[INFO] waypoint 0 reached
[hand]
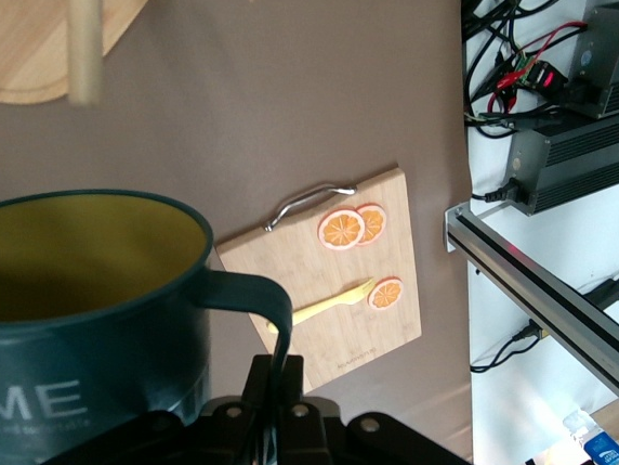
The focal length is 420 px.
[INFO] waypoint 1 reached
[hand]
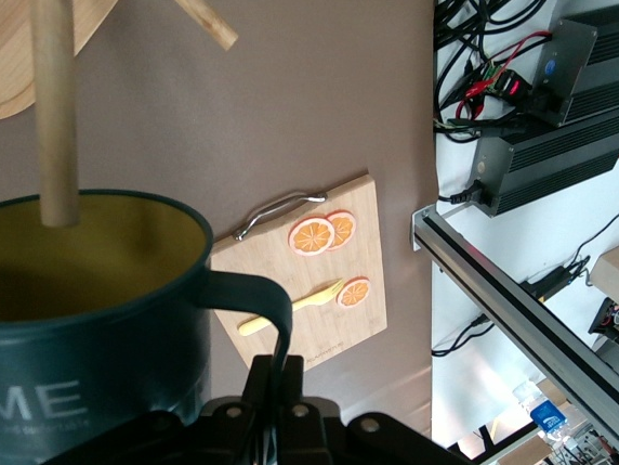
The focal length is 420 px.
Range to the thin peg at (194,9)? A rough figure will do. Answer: 19 centimetres
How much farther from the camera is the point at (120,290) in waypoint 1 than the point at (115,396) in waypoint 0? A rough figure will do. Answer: 6 centimetres
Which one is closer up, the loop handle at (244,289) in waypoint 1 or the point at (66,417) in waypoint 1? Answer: the point at (66,417) in waypoint 1
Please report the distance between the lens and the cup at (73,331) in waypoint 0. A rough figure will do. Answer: 9 centimetres
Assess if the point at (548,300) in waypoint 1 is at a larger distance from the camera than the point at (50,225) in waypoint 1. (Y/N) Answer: Y
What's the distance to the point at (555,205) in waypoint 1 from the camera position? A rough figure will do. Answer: 79 centimetres
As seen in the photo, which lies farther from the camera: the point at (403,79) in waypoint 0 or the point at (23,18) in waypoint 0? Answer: the point at (403,79) in waypoint 0
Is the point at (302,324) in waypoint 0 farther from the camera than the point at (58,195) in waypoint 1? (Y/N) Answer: Y
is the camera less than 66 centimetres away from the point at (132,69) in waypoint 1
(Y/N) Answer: Y
